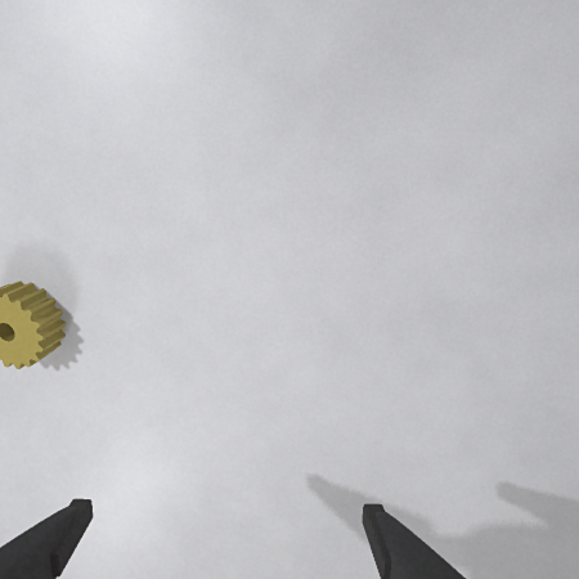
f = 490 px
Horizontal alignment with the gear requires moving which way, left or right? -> Left.
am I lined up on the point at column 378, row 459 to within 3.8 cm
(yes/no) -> No.
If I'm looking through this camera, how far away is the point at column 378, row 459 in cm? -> 27.5 cm.
